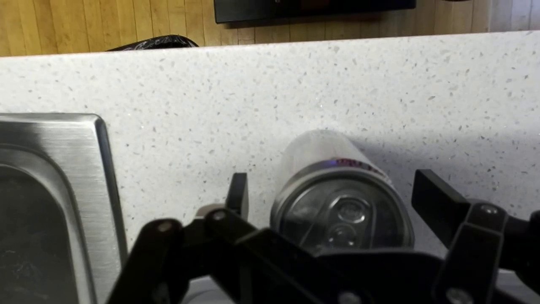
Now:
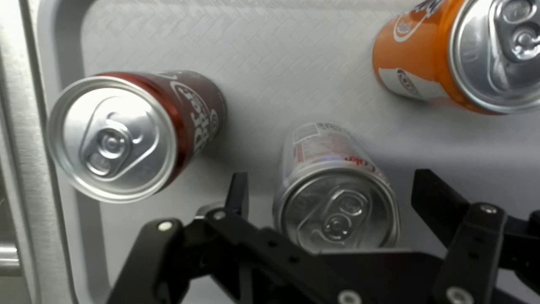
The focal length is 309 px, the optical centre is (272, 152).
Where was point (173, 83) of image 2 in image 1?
out of view
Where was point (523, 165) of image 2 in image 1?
out of view
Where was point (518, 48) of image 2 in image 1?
out of view
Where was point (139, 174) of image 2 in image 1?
out of view
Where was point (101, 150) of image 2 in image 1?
out of view
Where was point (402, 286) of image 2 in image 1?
on the gripper
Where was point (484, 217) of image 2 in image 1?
on the gripper
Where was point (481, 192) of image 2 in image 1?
out of view
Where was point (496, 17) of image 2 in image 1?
out of view
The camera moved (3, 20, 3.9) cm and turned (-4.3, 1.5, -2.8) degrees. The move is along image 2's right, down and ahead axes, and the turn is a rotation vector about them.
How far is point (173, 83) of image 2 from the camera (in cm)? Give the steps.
Same point in image 1: out of view, so can't triangulate
Depth by eye ≈ 15.0 cm
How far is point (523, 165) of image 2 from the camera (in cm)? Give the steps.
Same point in image 1: out of view, so can't triangulate
Depth by eye ≈ 22.9 cm
